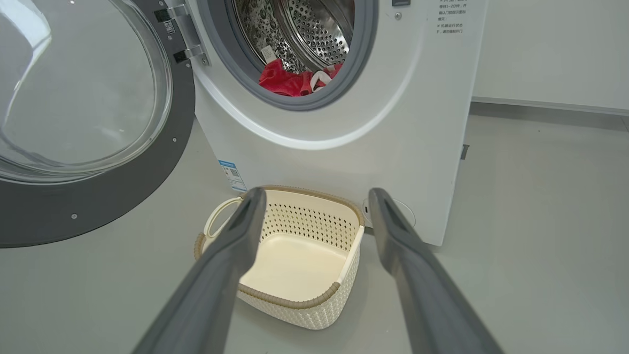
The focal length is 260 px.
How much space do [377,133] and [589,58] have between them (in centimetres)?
71.1

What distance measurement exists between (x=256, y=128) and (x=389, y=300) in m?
0.434

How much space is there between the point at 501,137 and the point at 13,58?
110.2 centimetres

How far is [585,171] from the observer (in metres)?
0.671

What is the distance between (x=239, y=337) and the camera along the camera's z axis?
0.463m

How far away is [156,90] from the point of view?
17.89 inches

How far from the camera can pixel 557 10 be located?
666 mm

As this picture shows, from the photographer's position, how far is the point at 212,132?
2.066 ft

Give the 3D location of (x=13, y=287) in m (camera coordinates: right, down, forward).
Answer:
(-0.782, 0.287, 0.612)

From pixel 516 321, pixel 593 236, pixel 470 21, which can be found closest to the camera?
pixel 470 21

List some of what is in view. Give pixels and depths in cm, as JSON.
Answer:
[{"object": "washing machine", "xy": [419, 140], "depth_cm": 41.1}, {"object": "notice", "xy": [450, 11], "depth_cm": 30.3}]

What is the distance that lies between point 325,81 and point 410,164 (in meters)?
0.209

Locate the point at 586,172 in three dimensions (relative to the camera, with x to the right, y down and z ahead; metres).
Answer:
(0.691, -0.010, 0.664)

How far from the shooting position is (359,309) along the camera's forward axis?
477 millimetres

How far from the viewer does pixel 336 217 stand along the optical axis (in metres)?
0.541

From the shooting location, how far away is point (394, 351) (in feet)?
1.360

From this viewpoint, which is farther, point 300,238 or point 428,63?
point 300,238

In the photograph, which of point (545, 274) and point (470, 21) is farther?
point (545, 274)
